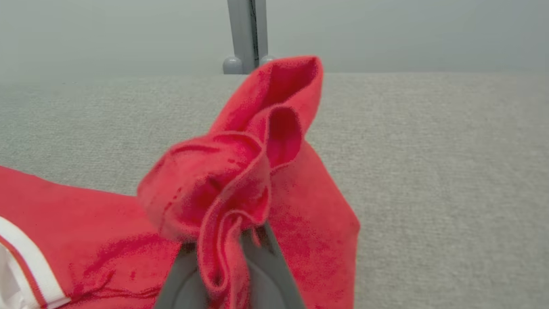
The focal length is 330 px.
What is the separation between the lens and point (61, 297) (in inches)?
5.99

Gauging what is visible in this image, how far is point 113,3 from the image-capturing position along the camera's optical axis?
0.588 m

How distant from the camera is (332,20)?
1.904 feet

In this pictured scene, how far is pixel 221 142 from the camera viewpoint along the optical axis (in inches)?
3.31

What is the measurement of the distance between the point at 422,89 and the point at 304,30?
0.324 metres

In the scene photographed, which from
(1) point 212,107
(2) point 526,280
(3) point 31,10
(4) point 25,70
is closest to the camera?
(2) point 526,280

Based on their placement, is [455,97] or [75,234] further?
[455,97]

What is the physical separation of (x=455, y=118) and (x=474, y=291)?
152mm

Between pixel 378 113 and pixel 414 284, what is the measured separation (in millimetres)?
152

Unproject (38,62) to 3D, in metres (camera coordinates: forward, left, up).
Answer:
(0.688, 0.523, 0.208)

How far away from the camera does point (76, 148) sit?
0.846ft

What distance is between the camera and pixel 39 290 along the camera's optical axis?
15.2 centimetres

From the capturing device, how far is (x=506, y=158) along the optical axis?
24.1 centimetres

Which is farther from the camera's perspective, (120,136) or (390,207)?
(120,136)

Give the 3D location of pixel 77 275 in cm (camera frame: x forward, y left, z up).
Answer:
(15.9, 10.5, -6.4)

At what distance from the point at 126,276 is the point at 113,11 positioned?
587mm

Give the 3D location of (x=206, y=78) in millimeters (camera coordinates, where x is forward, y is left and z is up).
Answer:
(356, 74, 82)

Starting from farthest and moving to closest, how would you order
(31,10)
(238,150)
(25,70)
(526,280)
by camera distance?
(25,70), (31,10), (526,280), (238,150)

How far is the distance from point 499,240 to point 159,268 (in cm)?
18.6

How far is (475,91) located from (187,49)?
0.492 meters

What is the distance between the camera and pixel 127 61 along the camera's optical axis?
664 mm

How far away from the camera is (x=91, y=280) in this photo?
16.1cm

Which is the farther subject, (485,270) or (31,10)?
(31,10)
